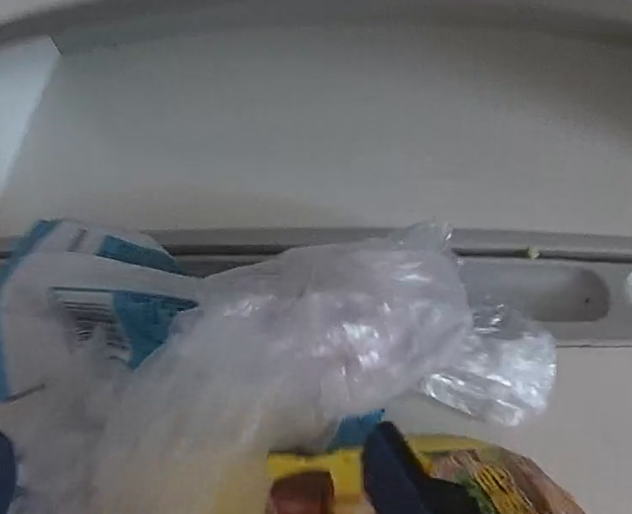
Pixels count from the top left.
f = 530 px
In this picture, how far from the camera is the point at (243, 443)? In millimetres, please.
99 millimetres.

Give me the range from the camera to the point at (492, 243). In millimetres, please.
About 231 millimetres from the camera.

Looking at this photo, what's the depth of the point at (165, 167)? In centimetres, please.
Around 26.1 centimetres.

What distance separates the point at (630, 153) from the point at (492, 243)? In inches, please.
Somewhere around 4.6 inches.

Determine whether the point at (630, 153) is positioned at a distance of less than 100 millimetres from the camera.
no

